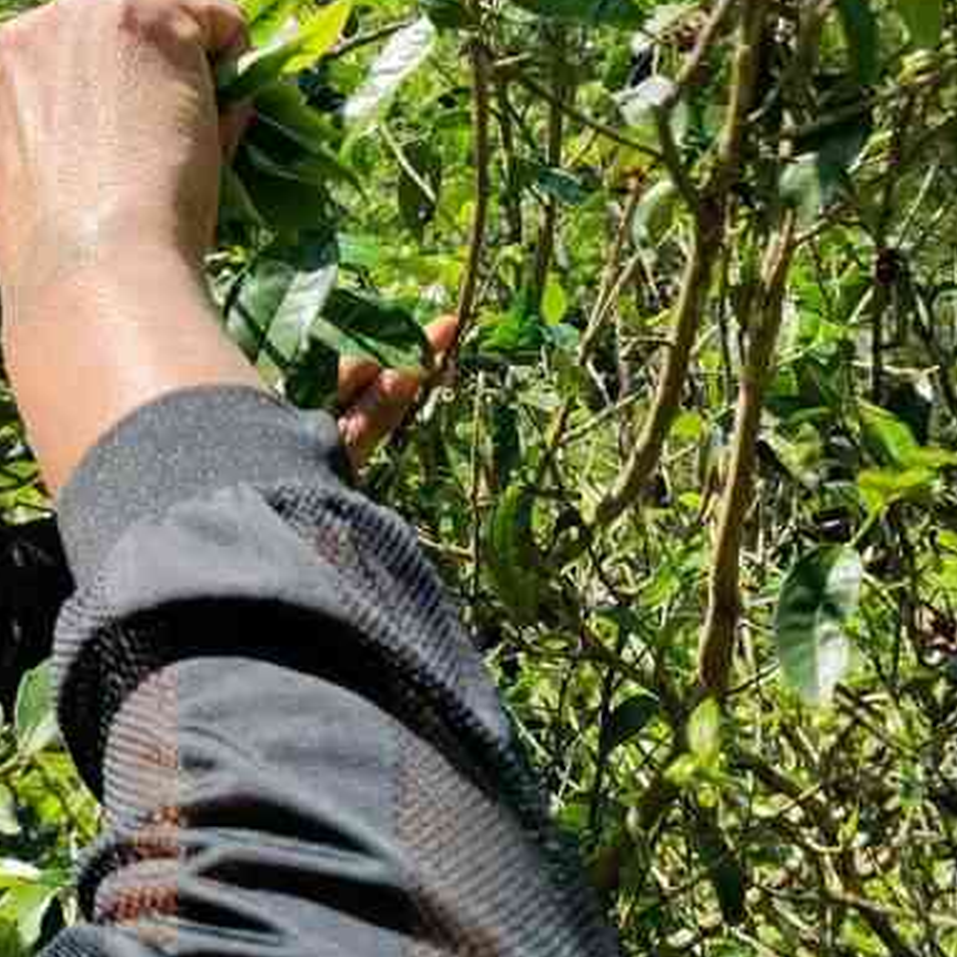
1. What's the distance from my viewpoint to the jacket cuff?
33.6 inches.
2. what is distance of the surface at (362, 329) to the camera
45.3 inches.
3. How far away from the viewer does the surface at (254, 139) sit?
43.4 inches.
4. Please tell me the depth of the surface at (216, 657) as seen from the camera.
32.5 inches.
